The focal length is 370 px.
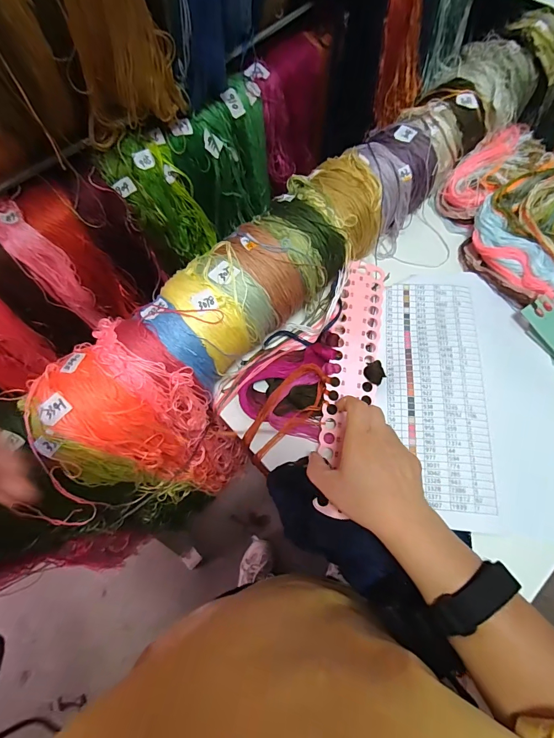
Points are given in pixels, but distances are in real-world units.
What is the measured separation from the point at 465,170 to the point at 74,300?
519 millimetres

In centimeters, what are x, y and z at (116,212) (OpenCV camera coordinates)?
(-17.2, -16.9, 39.6)

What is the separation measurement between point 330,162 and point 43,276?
0.352 meters

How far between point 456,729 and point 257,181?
22.49 inches

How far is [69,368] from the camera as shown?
1.073 ft

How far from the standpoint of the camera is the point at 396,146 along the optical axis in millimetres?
443

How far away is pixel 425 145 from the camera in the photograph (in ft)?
1.485

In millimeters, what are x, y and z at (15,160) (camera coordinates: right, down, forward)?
(-240, -191, 337)

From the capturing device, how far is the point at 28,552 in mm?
353

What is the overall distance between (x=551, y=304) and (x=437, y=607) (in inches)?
14.37

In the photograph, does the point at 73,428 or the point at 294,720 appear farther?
the point at 73,428

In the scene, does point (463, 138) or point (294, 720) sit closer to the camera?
point (294, 720)

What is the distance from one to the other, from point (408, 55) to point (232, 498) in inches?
47.39

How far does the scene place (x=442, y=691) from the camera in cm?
21.6

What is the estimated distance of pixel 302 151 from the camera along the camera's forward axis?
53.4 cm

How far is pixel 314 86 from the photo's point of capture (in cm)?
48.4

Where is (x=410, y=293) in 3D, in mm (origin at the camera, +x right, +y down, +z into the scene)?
(165, -94, 456)

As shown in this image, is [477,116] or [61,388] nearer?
[61,388]

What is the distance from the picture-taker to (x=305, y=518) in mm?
374

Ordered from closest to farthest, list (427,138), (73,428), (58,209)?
1. (73,428)
2. (58,209)
3. (427,138)

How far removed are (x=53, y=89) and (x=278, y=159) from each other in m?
0.283

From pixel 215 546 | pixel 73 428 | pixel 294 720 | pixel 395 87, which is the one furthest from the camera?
pixel 215 546

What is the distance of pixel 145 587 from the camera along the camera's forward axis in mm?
1166
